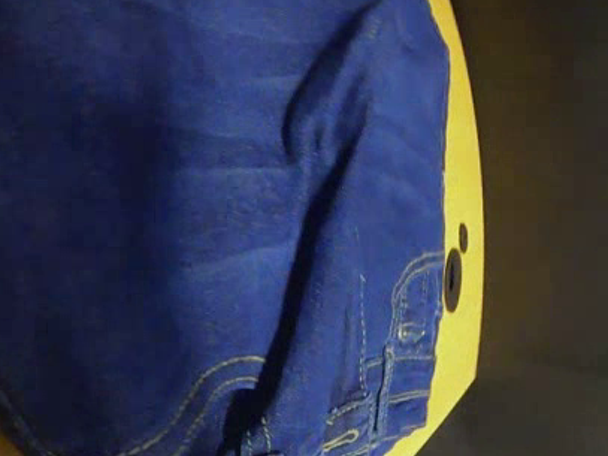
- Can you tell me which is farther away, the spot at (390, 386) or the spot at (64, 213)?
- The spot at (390, 386)
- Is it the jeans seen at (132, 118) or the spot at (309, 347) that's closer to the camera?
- The jeans seen at (132, 118)
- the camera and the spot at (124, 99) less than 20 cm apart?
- Yes
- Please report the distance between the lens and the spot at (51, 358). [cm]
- 8.2 cm
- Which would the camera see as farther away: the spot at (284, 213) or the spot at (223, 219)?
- The spot at (284, 213)
